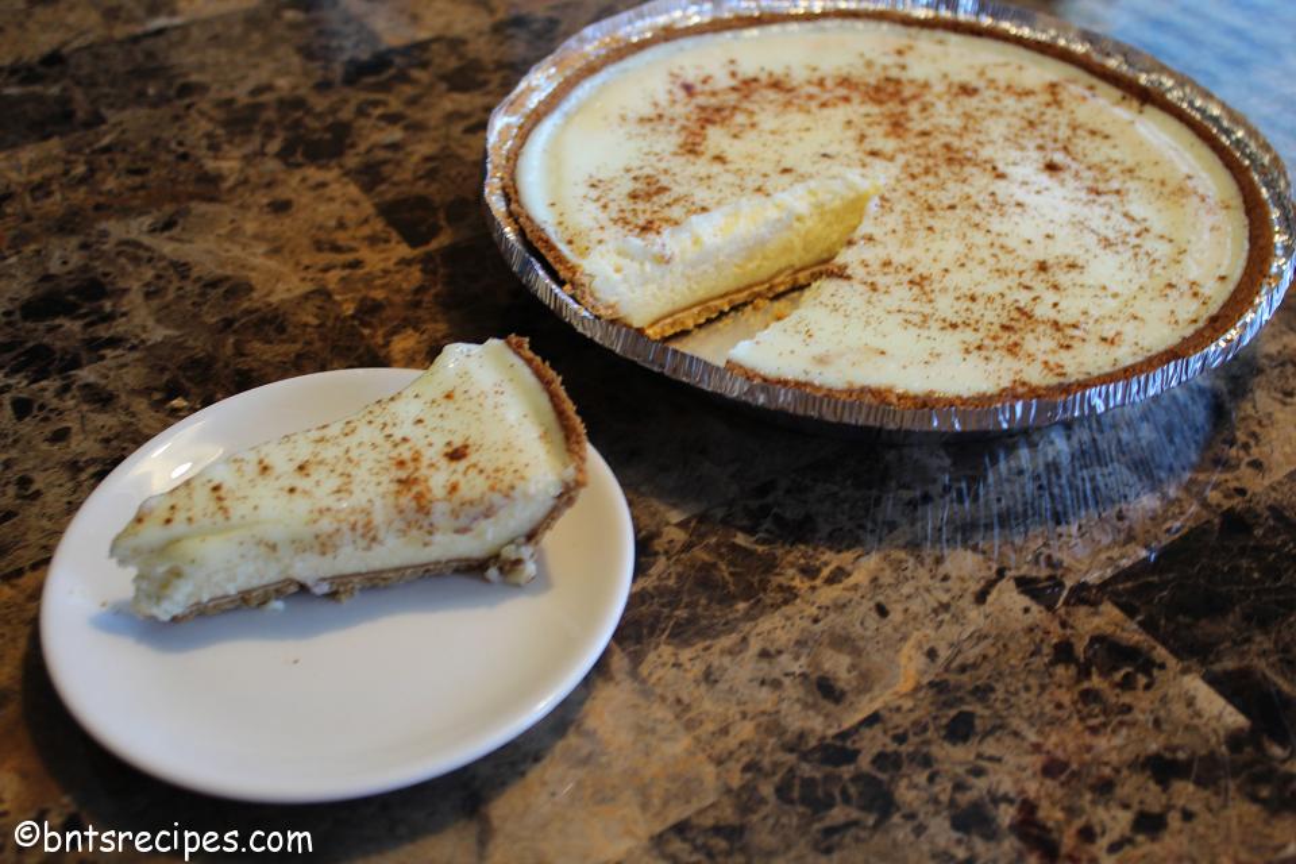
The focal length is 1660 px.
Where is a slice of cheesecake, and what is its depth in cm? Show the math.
Pixel: (371, 494)
Edge pixels: (137, 571), (578, 425)
Size in the image = √((578 - 137)² + (571 - 425)²) = 465 px
True size ≈ 13.0 cm
Distance = focal length × true size / size in the image = 1660 × 13.0 / 465 = 46.4 cm
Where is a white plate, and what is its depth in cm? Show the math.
Pixel: (316, 648)
Edge pixels: (41, 640), (616, 624)
Size in the image = √((616 - 41)² + (640 - 624)²) = 575 px
True size ≈ 15.6 cm
Distance = focal length × true size / size in the image = 1660 × 15.6 / 575 = 45.0 cm
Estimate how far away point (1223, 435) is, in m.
0.568
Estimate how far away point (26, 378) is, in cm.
57.4
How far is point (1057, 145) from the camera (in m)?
0.676
